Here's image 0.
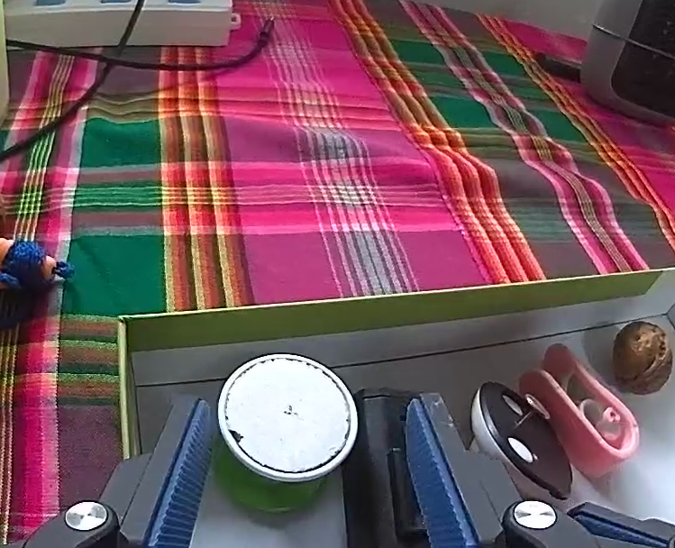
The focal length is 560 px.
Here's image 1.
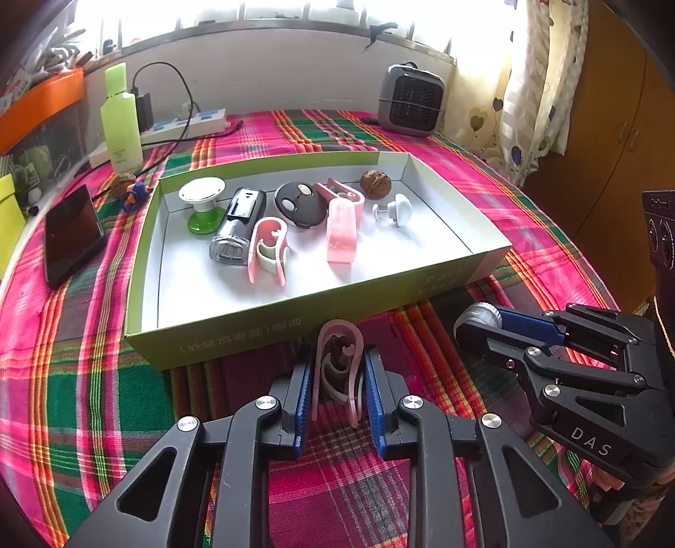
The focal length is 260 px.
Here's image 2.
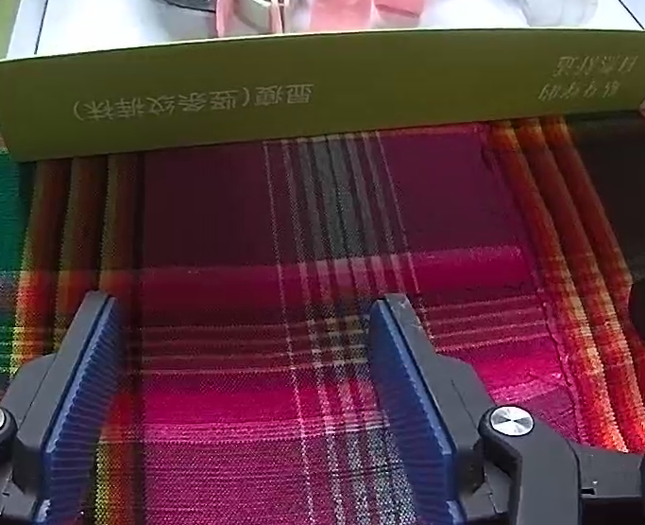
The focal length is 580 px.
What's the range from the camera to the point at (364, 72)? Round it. The range from the camera to the point at (364, 72) is 5 inches.
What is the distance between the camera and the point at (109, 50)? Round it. The photo places the point at (109, 50) at a depth of 4 inches.
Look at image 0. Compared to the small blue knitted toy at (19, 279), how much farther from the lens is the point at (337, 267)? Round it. Depth-wise, the point at (337, 267) exceeds the small blue knitted toy at (19, 279) by 2 inches.
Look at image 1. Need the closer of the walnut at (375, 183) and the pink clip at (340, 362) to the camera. Comparing how far the walnut at (375, 183) and the pink clip at (340, 362) are from the camera, the nearer is the pink clip.
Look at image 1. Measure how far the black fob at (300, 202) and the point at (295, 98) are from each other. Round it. The direct distance between the black fob at (300, 202) and the point at (295, 98) works out to 19 inches.
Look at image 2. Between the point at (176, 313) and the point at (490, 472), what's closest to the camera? In the depth comparison of the point at (176, 313) and the point at (490, 472), the closer one is the point at (490, 472).
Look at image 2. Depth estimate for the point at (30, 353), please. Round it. From the lens, the point at (30, 353) is about 5 inches away.
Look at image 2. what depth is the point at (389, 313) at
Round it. Seen from the camera, the point at (389, 313) lies at a depth of 4 inches.
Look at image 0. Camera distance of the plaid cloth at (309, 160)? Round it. From the lens, the plaid cloth at (309, 160) is about 10 inches away.
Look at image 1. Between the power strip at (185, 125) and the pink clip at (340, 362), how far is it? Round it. The power strip at (185, 125) lies at a distance from the pink clip at (340, 362) of about 16 inches.
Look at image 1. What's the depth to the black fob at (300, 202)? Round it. In camera coordinates, the black fob at (300, 202) has a depth of 7 inches.
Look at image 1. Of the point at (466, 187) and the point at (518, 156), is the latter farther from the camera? Yes.
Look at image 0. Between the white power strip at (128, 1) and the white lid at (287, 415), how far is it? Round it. The straight-line distance between the white lid at (287, 415) and the white power strip at (128, 1) is 11 inches.
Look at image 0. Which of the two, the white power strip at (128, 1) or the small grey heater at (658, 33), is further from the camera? Between the white power strip at (128, 1) and the small grey heater at (658, 33), the more distant from the lens is the small grey heater.
